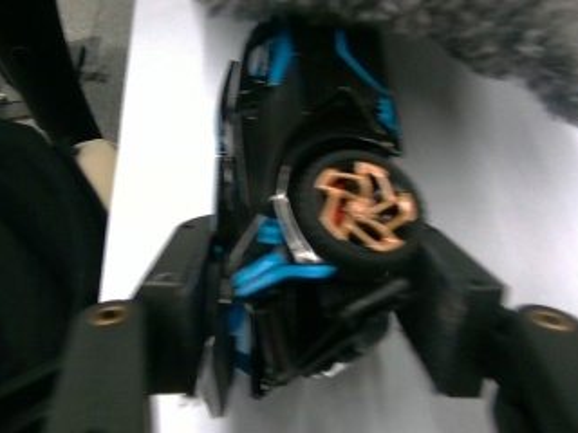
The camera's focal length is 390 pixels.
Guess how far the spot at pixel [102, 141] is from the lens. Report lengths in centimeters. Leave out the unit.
28.8
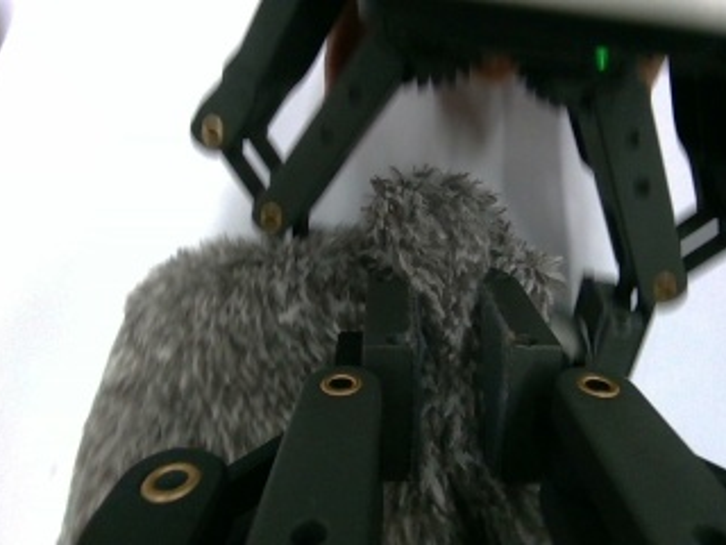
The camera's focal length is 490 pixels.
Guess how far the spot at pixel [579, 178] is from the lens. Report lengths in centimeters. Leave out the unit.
16.2
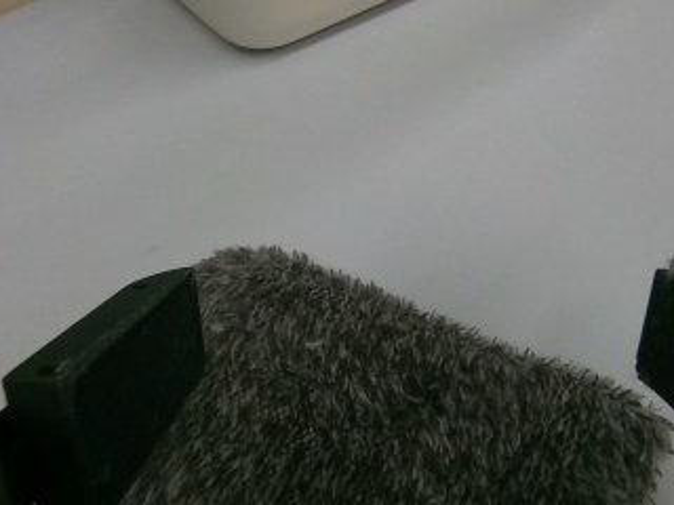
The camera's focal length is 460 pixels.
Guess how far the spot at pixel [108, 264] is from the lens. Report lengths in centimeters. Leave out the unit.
19.2
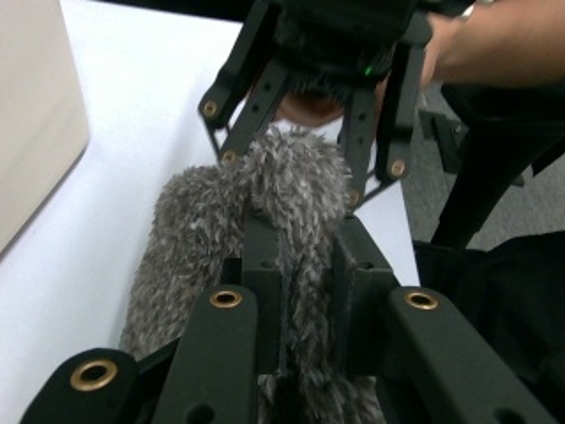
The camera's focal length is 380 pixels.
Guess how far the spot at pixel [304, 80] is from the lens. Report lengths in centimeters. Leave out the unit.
16.6
